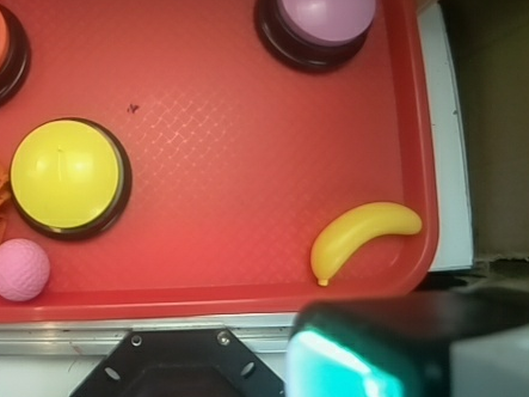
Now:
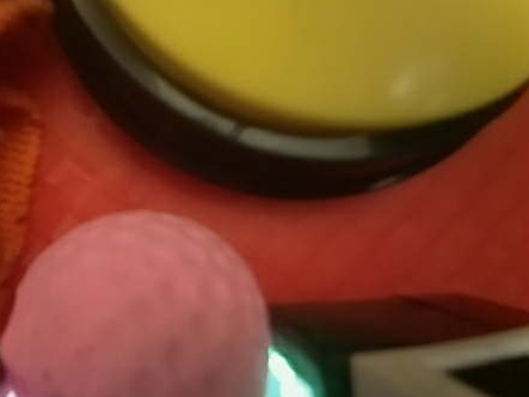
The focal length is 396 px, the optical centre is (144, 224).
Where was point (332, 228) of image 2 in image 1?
[82, 250]
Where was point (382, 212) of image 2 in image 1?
[96, 246]
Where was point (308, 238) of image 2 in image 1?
[76, 252]
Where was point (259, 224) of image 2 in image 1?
[62, 248]
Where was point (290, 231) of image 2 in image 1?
[71, 250]
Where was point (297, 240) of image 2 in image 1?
[73, 253]
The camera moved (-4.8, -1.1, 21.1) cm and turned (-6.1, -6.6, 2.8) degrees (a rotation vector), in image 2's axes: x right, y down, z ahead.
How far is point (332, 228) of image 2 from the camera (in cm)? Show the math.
In image 1: (82, 250)
Lens distortion: small
Without the rotation = (82, 250) rotated by (6.1, 6.6, -2.8) degrees = (128, 210)
Shift in x = 128 − 332 = -204 px
Pixels from centre = 128 − 144 = -16 px
Depth = (focal length × move right − pixels from centre × move ahead) / shift = (396 × (-4.8) − (-16) × 21.1) / (-204) = (-1900.8 − (-337.6)) / (-204) = -1563.2 / (-204) = 7.7 cm
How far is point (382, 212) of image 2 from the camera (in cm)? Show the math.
In image 1: (96, 246)
Lens distortion: too large to triangulate
Estimated depth ≈ 7.5 cm
